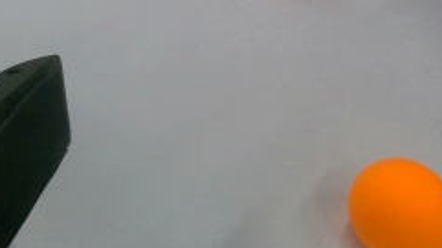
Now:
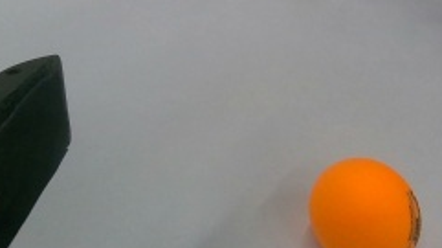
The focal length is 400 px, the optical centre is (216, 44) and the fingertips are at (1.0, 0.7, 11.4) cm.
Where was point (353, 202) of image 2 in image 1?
[393, 199]
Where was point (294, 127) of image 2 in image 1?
[328, 131]
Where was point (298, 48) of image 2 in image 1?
[328, 56]
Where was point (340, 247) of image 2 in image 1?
[380, 243]
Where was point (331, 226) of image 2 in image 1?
[370, 223]
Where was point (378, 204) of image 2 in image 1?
[417, 202]
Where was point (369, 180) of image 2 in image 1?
[408, 178]
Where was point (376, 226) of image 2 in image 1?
[416, 222]
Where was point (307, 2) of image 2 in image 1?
[336, 13]
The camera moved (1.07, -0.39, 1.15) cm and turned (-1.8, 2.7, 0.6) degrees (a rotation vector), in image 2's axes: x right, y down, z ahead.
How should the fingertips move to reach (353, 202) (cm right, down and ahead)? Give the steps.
Match in image 1: (393, 199)
Lens distortion: small
Corrected for the turn = (393, 199) rotated by (1.8, -2.7, -0.6) degrees = (371, 180)
Shift in y = 180 - 202 = -22 px
Pixels from centre = 180 - 44 = 136 px
Depth = (focal length * move down - pixels from centre * move ahead) / shift = (400 * (-0.39) - 136 * 1.15) / (-22) = (-156 - 156.4) / (-22) = -312.4 / (-22) = 14.2 cm
Right of the camera = (x - centre x) * depth / focal length = (353 - 216) * 14.2 / 400 = 4.9 cm
Down from the camera = (y - centre y) * depth / focal length = (202 - 44) * 14.2 / 400 = 5.6 cm
Offset = (right, down, depth) - fingertips = (4.9, 5.6, 14.2) - (1.0, 0.7, 11.4) = (3.9, 4.9, 2.8) cm
Is that point where the fingertips would close? no
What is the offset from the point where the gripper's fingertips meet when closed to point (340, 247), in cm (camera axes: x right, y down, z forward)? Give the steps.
Match in image 1: (380, 243)
Lens distortion: small
Corrected for the turn = (380, 243) rotated by (1.8, -2.7, -0.6) degrees = (358, 223)
Shift in y = 223 - 247 = -24 px
Pixels from centre = 223 - 44 = 179 px
Depth = (focal length * move down - pixels from centre * move ahead) / shift = (400 * (-0.39) - 179 * 1.15) / (-24) = (-156 - 205.85) / (-24) = -361.85 / (-24) = 15.1 cm
Right of the camera = (x - centre x) * depth / focal length = (340 - 216) * 15.1 / 400 = 4.7 cm
Down from the camera = (y - centre y) * depth / focal length = (247 - 44) * 15.1 / 400 = 7.7 cm
Offset = (right, down, depth) - fingertips = (4.7, 7.7, 15.1) - (1.0, 0.7, 11.4) = (3.7, 7.0, 3.7) cm
Is that point where the fingertips would close? no
